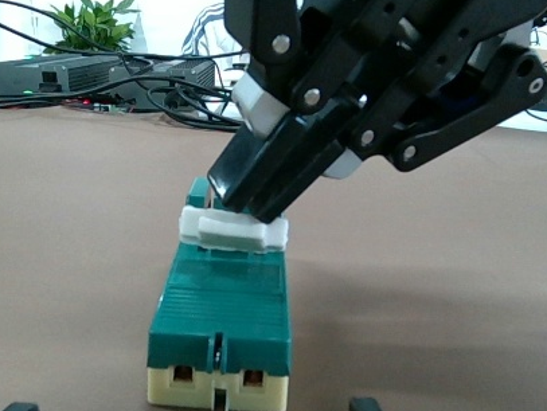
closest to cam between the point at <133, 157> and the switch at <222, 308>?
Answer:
switch at <222, 308>
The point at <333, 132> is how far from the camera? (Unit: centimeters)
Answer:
17.1
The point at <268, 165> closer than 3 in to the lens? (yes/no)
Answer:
no
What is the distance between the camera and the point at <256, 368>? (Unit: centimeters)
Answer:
15.4
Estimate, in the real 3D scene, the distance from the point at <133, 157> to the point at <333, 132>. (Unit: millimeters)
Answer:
324
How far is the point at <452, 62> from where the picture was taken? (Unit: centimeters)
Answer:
16.5
